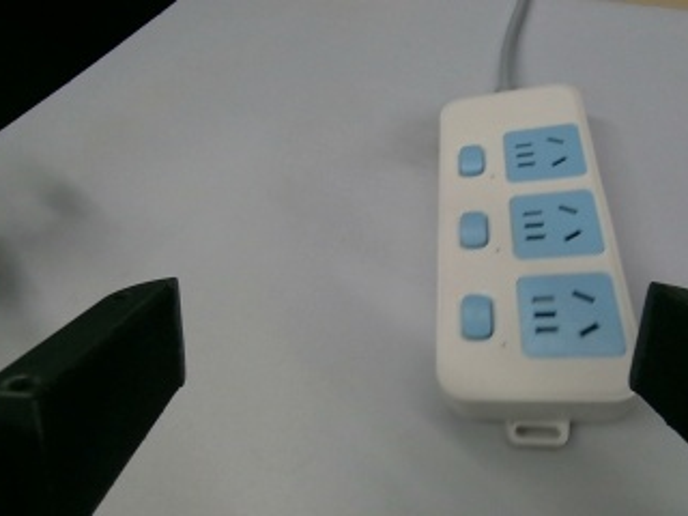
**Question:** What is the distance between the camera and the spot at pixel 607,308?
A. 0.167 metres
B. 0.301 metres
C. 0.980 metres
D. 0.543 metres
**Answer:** A. 0.167 metres

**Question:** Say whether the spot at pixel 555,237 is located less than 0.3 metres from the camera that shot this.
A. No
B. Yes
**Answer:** B. Yes

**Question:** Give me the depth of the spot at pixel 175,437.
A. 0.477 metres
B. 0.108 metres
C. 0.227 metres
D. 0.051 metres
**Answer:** C. 0.227 metres

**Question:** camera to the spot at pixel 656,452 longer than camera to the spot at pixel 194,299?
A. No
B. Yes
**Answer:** A. No

